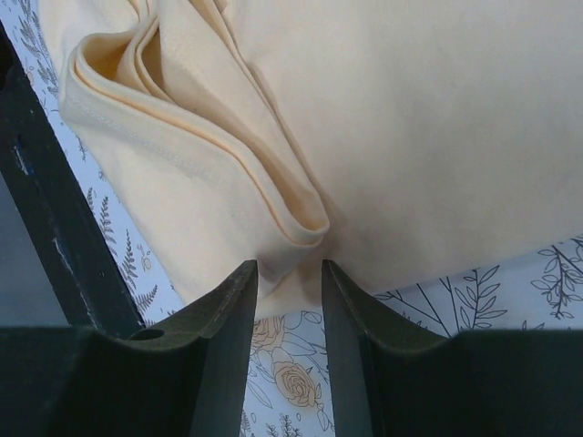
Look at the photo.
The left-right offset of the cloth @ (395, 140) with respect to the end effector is 1.5 in to the right.
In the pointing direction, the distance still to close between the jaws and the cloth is 0.9 in.
